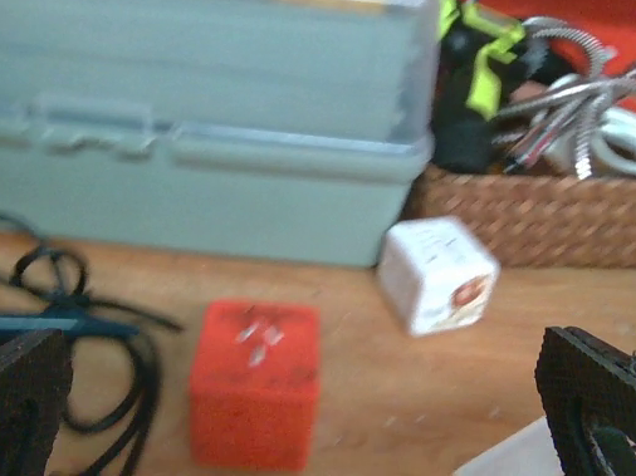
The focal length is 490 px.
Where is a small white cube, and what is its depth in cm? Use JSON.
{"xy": [436, 274], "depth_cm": 30.6}
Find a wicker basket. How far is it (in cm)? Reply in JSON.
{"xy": [534, 221], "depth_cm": 36.9}
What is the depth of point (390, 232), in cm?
34.3
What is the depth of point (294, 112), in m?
0.309
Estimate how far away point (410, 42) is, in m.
0.289
